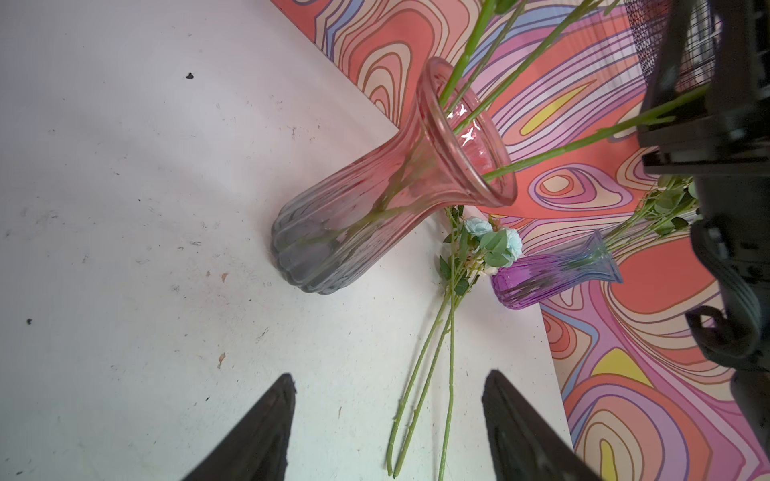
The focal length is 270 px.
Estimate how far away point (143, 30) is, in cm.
26.4
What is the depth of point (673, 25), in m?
0.16
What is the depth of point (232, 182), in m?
0.27
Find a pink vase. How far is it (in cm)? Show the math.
Position in the image: (341, 224)
Edges: (272, 229), (491, 121)
Size in the image = sqrt((491 - 272)^2 + (229 - 121)^2) = 244 px
Actual size: about 21.3 cm
Distance = focal length * actual size / size in the image = 270 * 21.3 / 244 = 23.6 cm
